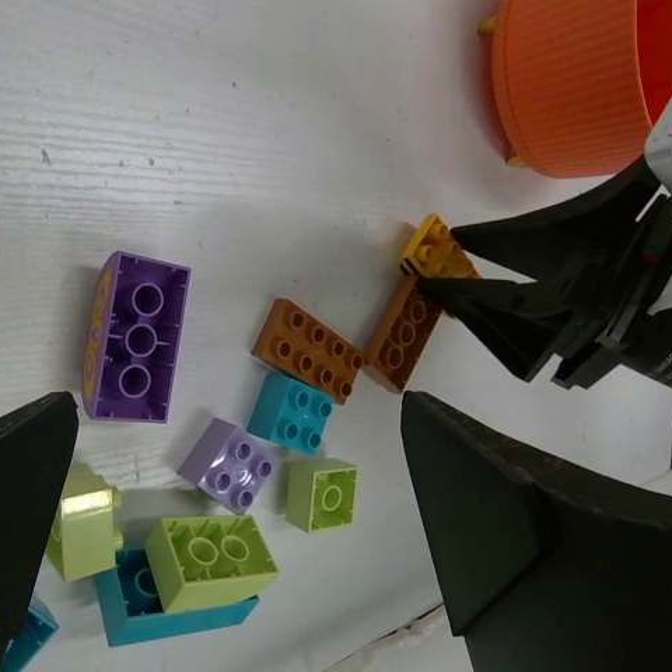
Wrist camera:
### Looking at this frame, should the TCP go left to align with the lime brick at pixel column 210, row 560? (Y/N)
Y

### Forward distance along the gripper's pointing direction, fingertips to the purple brick at pixel column 137, row 336? (Unit: inches)
2.3

### Is the teal square at pixel column 291, row 412 found on the right side of the jaws from the camera's view? (Y/N)
Y

### Tell me the sideways distance I'd have to cover to line up with the purple brick at pixel column 137, row 336. (Unit: inches)
left by 1.6

### How far do I shift left or right to line up with the long teal brick at pixel column 165, row 626? (Unit: inches)
left by 1.2

### Approach-axis distance from fingertips to the teal square at pixel column 291, row 412, please. (Unit: inches)
2.3

